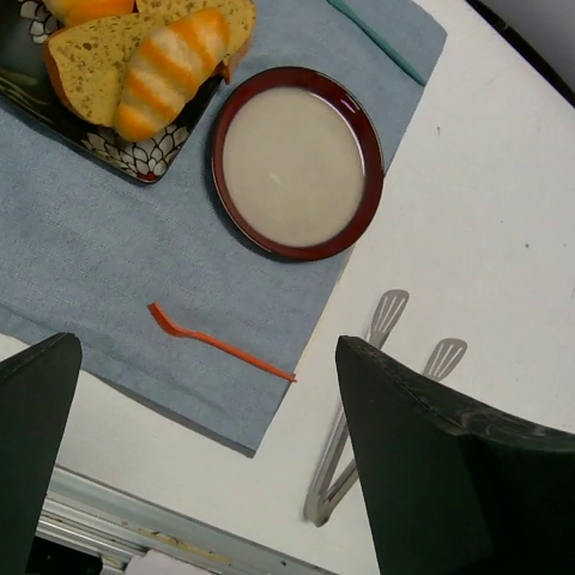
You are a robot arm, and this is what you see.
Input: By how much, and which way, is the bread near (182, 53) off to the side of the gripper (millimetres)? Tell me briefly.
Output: About 30mm to the left, I think.
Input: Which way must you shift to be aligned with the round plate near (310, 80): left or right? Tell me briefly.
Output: Hmm, right.
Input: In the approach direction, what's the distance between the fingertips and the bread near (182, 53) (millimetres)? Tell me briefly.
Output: Around 309mm to go.
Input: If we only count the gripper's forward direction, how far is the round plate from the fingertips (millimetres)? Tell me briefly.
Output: Around 412mm forward.
